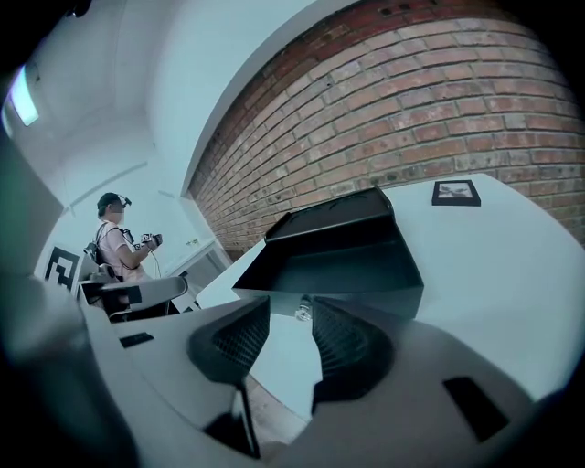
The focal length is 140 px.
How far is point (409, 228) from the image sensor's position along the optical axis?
219 millimetres

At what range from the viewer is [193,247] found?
119.3 cm

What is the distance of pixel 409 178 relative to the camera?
0.380m

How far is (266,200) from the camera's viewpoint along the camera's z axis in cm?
83.5

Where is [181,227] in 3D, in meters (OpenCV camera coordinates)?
(-1.490, -0.049, 1.515)

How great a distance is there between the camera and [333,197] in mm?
589

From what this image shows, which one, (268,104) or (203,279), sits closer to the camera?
(268,104)

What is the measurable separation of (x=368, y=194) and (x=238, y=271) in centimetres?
39.4

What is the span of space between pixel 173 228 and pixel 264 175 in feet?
5.223

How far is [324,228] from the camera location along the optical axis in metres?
0.227

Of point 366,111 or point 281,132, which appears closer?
point 366,111

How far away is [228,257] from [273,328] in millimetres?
1929

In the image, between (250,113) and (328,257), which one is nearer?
(328,257)

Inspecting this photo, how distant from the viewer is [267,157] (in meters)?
0.662

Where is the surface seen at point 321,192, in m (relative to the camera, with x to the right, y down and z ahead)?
(0.120, -0.175, 0.608)

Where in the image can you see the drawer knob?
(303,312)

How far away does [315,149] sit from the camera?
514 mm

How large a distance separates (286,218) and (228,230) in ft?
4.148
